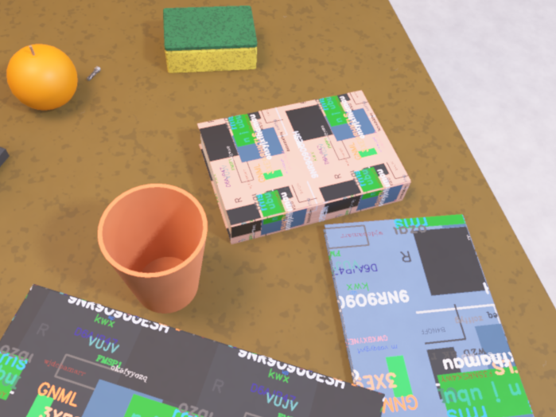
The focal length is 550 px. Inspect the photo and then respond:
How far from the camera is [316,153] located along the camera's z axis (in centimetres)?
51.4

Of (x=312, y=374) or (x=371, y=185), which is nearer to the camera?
(x=312, y=374)

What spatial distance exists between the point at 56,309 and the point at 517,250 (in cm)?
41.4

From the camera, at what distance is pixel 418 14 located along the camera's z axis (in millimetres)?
1816

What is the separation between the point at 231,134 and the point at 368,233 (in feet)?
0.515

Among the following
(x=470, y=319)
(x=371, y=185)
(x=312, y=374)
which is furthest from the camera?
(x=371, y=185)

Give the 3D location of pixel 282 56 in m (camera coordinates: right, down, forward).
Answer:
(0.005, -0.171, 0.625)

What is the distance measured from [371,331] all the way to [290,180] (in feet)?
0.487

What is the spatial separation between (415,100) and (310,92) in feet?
0.378

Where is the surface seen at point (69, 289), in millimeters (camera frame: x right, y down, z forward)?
(-173, 67, 461)

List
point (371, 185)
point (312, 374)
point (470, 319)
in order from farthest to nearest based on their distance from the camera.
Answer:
1. point (371, 185)
2. point (470, 319)
3. point (312, 374)

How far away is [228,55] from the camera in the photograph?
587mm

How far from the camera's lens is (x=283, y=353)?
1.459 ft

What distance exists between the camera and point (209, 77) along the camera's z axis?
0.600 m

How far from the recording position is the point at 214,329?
0.452m

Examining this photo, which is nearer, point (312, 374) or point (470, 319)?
point (312, 374)

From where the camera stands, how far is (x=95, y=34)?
24.52 inches

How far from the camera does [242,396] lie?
0.765 feet

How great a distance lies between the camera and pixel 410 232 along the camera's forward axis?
50.2 centimetres

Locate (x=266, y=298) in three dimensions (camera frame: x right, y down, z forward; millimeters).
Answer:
(-9, 76, 469)

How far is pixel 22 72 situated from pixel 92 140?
8.6 centimetres

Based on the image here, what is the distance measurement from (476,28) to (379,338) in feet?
5.321
